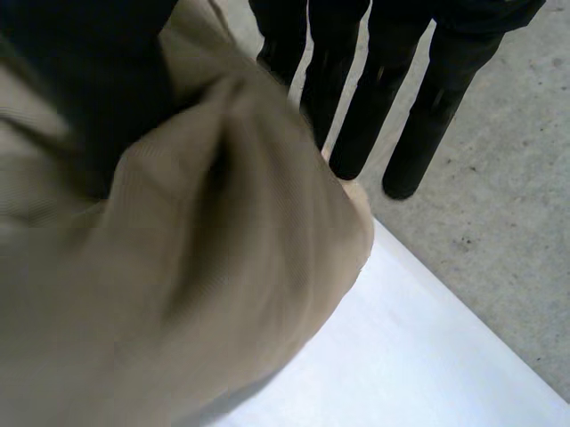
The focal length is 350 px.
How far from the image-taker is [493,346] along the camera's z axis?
18.38 inches

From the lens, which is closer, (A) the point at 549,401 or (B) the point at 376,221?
(A) the point at 549,401

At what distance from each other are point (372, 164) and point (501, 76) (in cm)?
23.7

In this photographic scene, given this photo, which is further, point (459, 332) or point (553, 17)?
point (553, 17)

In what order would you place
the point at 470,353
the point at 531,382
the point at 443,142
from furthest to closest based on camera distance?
the point at 443,142 → the point at 531,382 → the point at 470,353

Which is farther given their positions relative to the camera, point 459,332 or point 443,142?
point 443,142

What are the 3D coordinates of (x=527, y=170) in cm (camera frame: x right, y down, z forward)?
(37.1, -6.1, 52.5)

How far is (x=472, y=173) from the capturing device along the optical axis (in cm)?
55.9

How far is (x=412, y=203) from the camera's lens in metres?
0.600

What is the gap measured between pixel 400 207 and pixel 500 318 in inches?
9.02

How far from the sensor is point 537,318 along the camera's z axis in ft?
1.698

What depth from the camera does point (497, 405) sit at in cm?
29.3

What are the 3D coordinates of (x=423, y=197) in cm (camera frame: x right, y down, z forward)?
(24.0, -2.3, 59.3)

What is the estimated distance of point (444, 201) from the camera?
57.7cm

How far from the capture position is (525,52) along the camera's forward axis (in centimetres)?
52.8

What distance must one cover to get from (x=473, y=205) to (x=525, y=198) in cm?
7.1

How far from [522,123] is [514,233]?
0.554ft

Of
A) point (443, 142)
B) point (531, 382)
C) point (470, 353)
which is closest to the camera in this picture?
point (470, 353)

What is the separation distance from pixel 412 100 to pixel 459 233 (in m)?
0.239

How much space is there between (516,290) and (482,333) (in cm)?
10.5

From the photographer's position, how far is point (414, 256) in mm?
597

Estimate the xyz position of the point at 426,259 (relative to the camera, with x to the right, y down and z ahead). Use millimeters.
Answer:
(243, 82, 589)

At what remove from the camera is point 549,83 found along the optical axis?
0.514m
